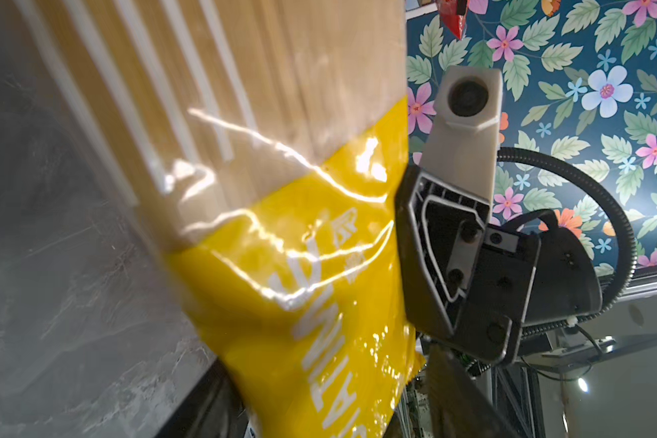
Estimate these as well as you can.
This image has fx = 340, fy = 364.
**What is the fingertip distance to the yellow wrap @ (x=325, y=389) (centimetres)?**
0.6

